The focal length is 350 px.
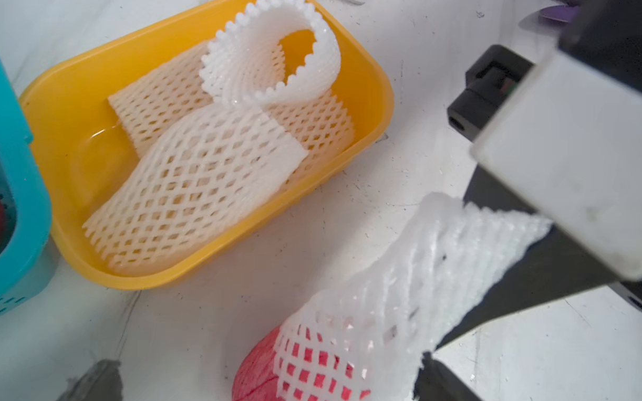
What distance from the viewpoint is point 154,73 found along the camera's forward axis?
0.246 meters

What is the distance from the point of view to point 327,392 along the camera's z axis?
141 millimetres

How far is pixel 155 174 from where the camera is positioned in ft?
0.635

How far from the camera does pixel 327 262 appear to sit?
0.903ft

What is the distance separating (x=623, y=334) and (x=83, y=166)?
0.432 meters

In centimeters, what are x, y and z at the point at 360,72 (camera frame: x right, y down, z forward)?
(2.9, -9.6, 28.3)

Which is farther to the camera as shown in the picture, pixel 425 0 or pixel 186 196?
pixel 425 0

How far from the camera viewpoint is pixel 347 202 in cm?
29.9

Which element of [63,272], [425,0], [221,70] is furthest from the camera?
[425,0]

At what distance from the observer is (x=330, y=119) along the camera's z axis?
0.278 m

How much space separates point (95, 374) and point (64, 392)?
7.01 inches

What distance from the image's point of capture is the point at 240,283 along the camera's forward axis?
0.255m

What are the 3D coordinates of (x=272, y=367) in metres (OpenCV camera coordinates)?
(-0.024, 0.073, 0.169)

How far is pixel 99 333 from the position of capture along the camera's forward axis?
0.221 meters

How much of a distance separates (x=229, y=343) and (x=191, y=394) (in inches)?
1.41

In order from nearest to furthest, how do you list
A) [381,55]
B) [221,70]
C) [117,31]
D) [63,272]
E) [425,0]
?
[221,70], [63,272], [117,31], [381,55], [425,0]

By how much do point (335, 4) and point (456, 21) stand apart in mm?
142

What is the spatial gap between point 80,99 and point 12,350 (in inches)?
6.42

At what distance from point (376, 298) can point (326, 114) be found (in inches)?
7.19

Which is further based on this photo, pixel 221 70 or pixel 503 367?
pixel 503 367

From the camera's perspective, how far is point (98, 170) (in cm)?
25.5

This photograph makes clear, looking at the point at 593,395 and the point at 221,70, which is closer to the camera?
the point at 221,70

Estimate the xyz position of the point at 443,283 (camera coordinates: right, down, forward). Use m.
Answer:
(0.036, 0.023, 0.116)
